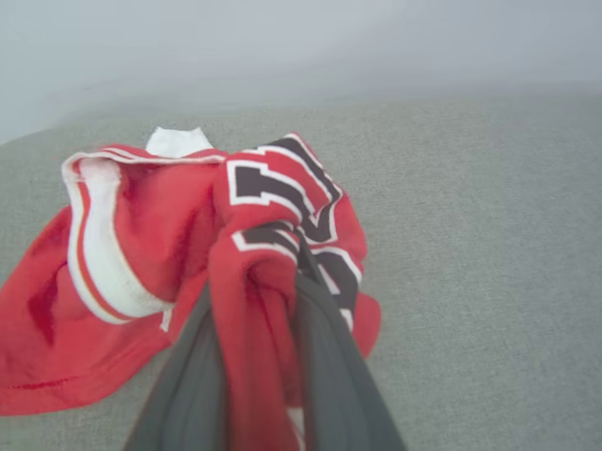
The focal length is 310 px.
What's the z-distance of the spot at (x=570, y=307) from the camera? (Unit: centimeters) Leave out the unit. 23.5
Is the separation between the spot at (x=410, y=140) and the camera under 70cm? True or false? True
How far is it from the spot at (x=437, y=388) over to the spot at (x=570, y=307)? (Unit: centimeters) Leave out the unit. 12.6
